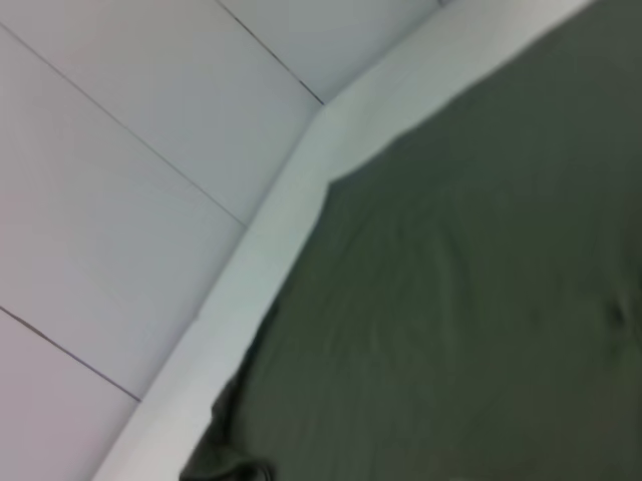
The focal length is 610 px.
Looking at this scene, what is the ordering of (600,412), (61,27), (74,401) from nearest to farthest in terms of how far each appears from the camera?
(600,412), (74,401), (61,27)

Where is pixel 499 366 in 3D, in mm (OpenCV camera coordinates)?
(107, 77, 381)

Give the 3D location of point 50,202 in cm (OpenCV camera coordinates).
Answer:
(-44.1, -6.4, 98.0)

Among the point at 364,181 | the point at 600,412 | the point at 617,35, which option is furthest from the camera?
the point at 364,181

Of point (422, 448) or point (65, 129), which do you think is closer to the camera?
point (422, 448)

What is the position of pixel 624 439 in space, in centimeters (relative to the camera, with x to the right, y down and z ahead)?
(13.9, 9.2, 28.6)

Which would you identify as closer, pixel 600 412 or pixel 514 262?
pixel 600 412

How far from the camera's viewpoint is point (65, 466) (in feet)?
2.947

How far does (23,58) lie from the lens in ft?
3.320

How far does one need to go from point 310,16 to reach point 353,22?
0.091m

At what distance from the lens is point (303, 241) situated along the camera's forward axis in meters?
0.858

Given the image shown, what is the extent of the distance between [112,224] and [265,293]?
351 millimetres

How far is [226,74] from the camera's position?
1.256 m

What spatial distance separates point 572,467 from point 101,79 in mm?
1026

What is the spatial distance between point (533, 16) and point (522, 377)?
517mm

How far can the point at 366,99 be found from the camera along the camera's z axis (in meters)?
1.099

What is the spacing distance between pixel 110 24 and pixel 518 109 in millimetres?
833

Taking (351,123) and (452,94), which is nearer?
(452,94)

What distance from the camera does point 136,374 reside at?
39.20 inches

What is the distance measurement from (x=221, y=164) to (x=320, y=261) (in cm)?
52.7

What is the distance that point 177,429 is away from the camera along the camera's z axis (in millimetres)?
769

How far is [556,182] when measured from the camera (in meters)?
0.461

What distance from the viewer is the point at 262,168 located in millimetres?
1262
